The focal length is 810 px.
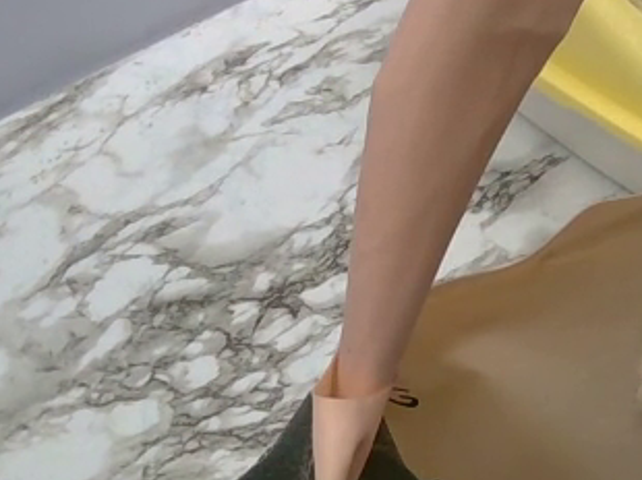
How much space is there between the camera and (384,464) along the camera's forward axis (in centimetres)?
10.5

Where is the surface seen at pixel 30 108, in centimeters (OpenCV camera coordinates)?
(-24.3, -10.9, 70.8)

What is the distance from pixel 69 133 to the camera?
0.667m

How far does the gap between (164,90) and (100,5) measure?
0.097m

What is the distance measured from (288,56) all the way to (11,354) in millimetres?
305

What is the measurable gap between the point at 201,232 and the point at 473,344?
1.367ft

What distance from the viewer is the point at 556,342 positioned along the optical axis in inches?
5.96

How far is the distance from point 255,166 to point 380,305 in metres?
0.491

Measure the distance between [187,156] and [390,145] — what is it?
1.743 feet

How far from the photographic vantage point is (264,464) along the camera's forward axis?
0.347 ft

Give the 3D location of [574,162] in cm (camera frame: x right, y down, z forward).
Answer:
(15.7, -4.8, 49.6)

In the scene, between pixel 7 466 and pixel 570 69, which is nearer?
pixel 570 69

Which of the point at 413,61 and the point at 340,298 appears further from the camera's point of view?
the point at 340,298

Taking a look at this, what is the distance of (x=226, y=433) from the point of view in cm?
43.9

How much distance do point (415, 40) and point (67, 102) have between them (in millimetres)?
658

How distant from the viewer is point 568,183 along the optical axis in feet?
1.596

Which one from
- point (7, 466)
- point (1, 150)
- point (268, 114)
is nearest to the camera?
point (7, 466)

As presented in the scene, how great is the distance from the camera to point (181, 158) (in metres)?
0.607

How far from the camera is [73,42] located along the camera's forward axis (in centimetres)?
70.8

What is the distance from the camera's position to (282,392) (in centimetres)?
44.8

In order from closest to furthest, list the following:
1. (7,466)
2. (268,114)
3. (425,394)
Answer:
(425,394) < (7,466) < (268,114)

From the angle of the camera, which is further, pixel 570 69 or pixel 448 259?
pixel 448 259

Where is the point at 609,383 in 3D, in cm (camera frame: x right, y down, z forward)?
(5.7, 2.8, 15.5)
